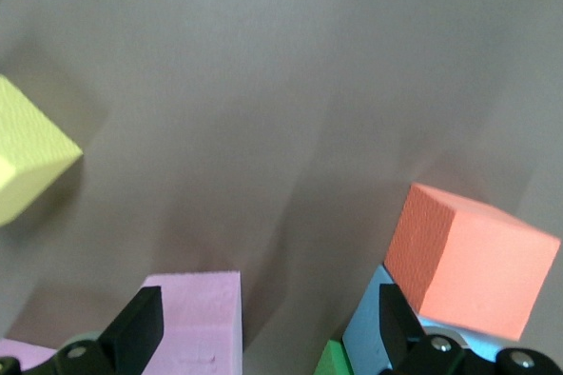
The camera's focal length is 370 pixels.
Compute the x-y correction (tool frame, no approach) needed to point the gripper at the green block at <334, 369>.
Approximately 3.6 cm to the right and 8.1 cm down.
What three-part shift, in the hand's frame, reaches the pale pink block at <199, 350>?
3.7 cm to the left, 4.0 cm down and 1.5 cm forward.
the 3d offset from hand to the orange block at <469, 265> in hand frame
Head 10.0 cm to the right, 0.2 cm up and 2.2 cm forward.
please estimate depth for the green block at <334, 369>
Close to 23.0 cm.
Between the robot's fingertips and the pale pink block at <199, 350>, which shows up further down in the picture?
The pale pink block at <199, 350> is further down in the picture.
